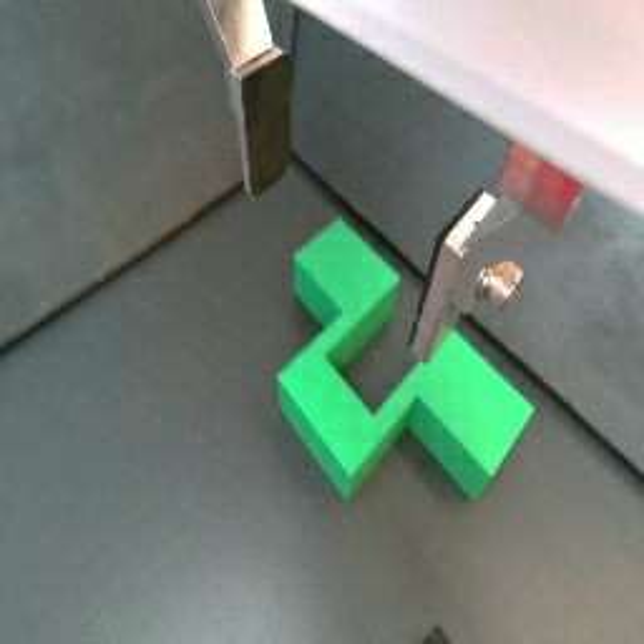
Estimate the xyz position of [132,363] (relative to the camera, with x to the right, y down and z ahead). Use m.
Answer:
(-0.124, 0.020, 0.267)

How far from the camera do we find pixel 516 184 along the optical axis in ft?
0.32

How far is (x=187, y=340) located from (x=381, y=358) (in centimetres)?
13.5

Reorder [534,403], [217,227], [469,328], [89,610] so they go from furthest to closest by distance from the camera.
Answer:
[217,227], [469,328], [534,403], [89,610]

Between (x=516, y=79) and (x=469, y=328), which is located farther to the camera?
(x=469, y=328)

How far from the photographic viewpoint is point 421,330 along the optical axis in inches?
5.26

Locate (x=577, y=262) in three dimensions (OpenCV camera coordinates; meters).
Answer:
(0.167, -0.030, 0.248)

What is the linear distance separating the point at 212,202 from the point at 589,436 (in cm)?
30.6

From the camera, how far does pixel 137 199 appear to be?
30.2cm

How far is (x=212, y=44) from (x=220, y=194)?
93 mm

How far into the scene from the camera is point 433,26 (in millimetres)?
71

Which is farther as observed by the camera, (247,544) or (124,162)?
(124,162)

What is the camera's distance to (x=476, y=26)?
0.07 metres

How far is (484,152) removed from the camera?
10.97 inches

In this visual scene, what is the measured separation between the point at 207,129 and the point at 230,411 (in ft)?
0.60

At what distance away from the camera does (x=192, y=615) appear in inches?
7.84

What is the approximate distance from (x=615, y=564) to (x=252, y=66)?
262 millimetres

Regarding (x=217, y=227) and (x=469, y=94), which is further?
(x=217, y=227)

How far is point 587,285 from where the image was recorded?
24.5cm

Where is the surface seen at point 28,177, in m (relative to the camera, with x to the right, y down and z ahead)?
(-0.194, -0.075, 0.266)

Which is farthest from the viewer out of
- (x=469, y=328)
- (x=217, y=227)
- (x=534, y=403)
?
(x=217, y=227)

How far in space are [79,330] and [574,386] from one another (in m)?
0.34

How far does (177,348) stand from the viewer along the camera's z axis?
0.898 feet
